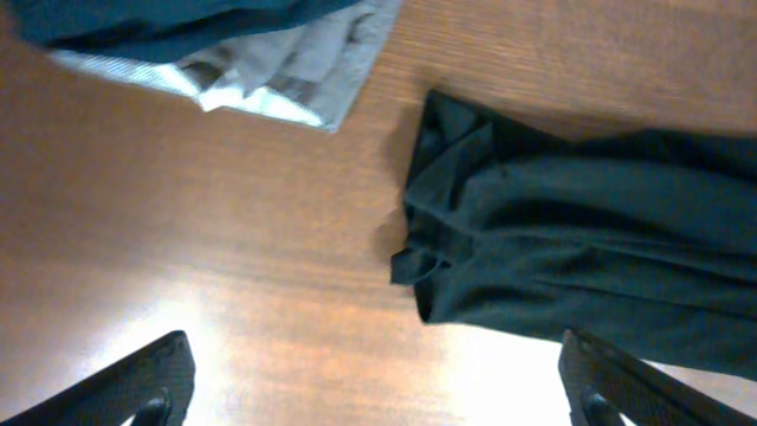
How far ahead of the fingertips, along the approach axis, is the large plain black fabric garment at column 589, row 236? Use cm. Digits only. 19.3
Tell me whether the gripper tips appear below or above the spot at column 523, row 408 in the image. above
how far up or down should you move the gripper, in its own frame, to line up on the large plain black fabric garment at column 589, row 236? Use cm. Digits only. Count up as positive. -7.6
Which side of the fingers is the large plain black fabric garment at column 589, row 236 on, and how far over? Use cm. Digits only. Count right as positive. +16.6
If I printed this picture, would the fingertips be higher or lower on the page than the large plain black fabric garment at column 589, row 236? lower
